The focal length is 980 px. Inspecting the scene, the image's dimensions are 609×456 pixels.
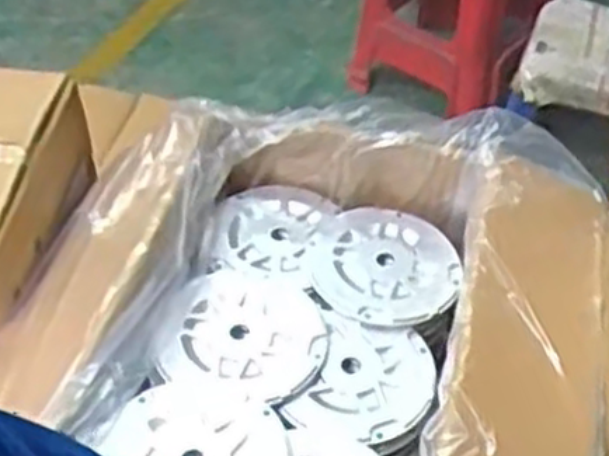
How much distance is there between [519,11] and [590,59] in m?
0.268

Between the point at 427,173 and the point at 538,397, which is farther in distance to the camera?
the point at 427,173

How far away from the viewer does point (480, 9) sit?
187.9cm

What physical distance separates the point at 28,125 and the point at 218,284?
211 mm

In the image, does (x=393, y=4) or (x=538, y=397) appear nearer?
(x=538, y=397)

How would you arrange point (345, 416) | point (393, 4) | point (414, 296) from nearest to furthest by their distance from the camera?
point (345, 416)
point (414, 296)
point (393, 4)

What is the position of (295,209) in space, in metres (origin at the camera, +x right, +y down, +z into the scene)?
(-0.008, -0.017, 0.908)

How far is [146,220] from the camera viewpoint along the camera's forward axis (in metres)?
0.814

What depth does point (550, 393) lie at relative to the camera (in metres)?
0.679

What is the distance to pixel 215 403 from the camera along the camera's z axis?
0.739 metres

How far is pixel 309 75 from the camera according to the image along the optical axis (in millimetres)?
2139

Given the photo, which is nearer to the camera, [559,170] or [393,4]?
[559,170]

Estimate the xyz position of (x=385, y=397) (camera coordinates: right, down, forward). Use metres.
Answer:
(0.064, 0.136, 0.775)

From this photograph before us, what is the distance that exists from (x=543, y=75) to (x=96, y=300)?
3.649 ft

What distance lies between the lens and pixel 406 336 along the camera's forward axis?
2.662 feet

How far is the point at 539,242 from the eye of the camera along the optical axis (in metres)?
0.772

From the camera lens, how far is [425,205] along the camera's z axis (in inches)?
34.76

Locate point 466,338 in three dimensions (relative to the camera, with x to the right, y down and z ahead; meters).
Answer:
(0.119, 0.082, 0.713)

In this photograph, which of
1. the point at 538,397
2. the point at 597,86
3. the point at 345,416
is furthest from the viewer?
the point at 597,86

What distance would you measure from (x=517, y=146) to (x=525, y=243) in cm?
11.8

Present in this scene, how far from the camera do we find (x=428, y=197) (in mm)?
880

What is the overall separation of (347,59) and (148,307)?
1.388 meters

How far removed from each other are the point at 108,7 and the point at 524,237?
1.830 m
